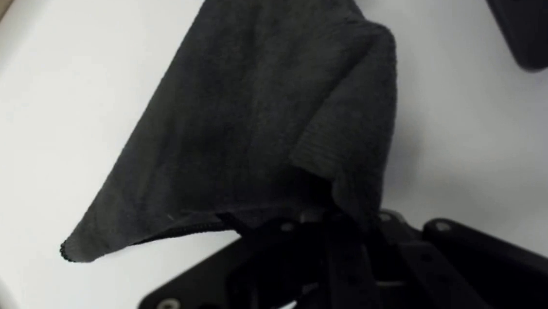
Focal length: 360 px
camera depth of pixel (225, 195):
0.16 metres
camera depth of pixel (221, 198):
0.16 metres
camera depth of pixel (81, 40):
0.21 metres
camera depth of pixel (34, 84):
0.21 metres
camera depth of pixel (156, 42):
0.21 metres
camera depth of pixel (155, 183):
0.17 metres
